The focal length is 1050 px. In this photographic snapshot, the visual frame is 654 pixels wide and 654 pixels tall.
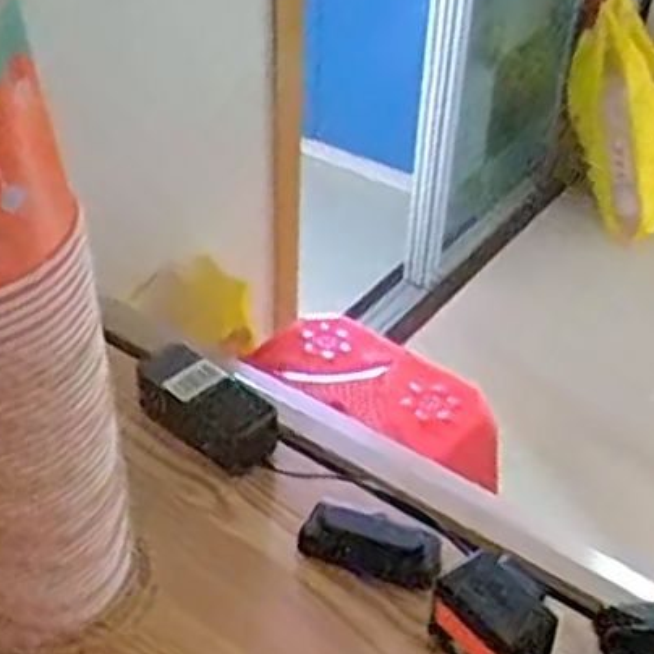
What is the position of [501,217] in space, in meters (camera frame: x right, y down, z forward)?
(0.419, -0.261, 2.582)

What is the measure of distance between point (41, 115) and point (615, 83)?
2.066 metres

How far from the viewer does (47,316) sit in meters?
0.593

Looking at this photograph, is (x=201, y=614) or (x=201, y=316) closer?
(x=201, y=614)

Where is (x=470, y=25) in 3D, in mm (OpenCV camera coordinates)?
(298, -629, 2262)

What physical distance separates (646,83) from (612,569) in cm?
179.0

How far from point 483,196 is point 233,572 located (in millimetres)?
1969

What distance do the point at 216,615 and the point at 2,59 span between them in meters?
0.425

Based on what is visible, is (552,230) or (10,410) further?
(552,230)

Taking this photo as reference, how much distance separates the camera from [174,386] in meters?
0.883

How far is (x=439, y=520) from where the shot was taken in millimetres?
847

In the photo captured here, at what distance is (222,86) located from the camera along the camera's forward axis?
61.46 inches

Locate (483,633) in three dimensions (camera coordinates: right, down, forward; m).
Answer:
(0.105, 0.206, 0.700)

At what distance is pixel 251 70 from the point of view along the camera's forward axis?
1539 millimetres

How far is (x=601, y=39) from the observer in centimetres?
238.8

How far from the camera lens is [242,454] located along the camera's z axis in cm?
86.2

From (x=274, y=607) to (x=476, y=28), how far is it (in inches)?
69.15

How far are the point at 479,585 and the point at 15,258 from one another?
14.75 inches

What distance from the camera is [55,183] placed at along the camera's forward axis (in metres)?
0.586

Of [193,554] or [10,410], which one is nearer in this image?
[10,410]

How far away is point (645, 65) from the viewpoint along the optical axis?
2.392 metres

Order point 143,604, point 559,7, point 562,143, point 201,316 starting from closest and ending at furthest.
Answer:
point 143,604
point 201,316
point 559,7
point 562,143

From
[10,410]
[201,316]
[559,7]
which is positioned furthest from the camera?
[559,7]
